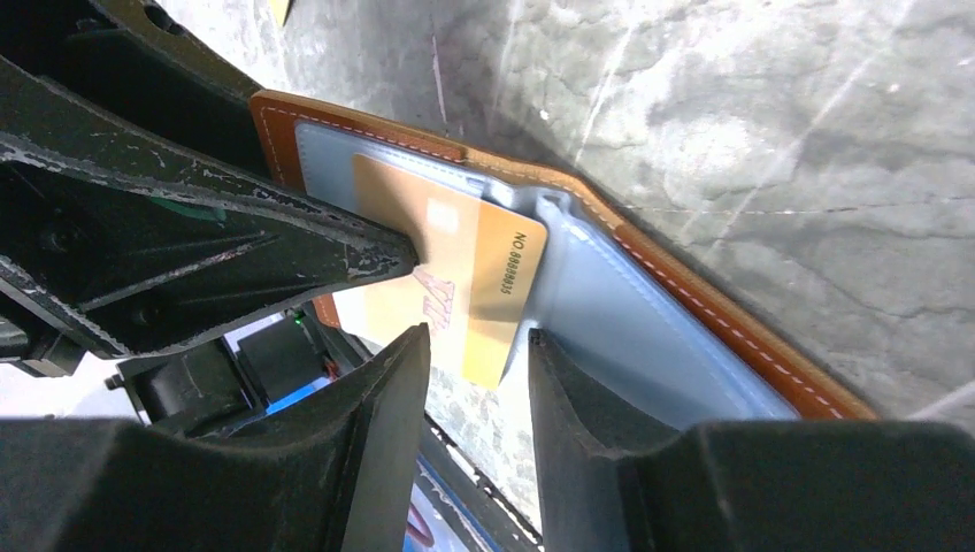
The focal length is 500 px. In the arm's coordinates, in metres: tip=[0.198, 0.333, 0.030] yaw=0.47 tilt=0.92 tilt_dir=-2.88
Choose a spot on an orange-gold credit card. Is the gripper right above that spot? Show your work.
Orange-gold credit card: at (460, 259)
Going straight down, the gripper lands at: (482, 333)
Gap right in the image ≈ -0.005 m
Gap up in the image ≈ 0.027 m
Image right, in the arm's axes = (cos(yaw), sin(yaw)) = (cos(0.47), sin(0.47)) = (0.892, 0.453)
Image up, in the arm's axes = (-sin(yaw), cos(yaw)) = (-0.453, 0.892)
Move = gap right × image right + gap up × image up = -0.005 × (0.892, 0.453) + 0.027 × (-0.453, 0.892) = (-0.017, 0.022) m
Goal = tip + move = (0.198, 0.333) + (-0.017, 0.022) = (0.181, 0.355) m
Distance to move = √((-0.017)² + 0.022²) = 0.028 m
Lined up (within 0.02 m)? 0.028 ≥ 0.02, so no
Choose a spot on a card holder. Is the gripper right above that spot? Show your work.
Card holder: at (712, 334)
Going straight down, the gripper lands at: (482, 333)
Gap right in the image ≈ 0.057 m
Gap up in the image ≈ 0.039 m
Image right, in the arm's axes = (cos(yaw), sin(yaw)) = (cos(0.47), sin(0.47)) = (0.892, 0.453)
Image up, in the arm's axes = (-sin(yaw), cos(yaw)) = (-0.453, 0.892)
Move = gap right × image right + gap up × image up = 0.057 × (0.892, 0.453) + 0.039 × (-0.453, 0.892) = (0.033, 0.061) m
Goal = tip + move = (0.198, 0.333) + (0.033, 0.061) = (0.231, 0.394) m
Distance to move = √(0.033² + 0.061²) = 0.069 m
Lined up (within 0.02 m)? 0.069 ≥ 0.02, so no
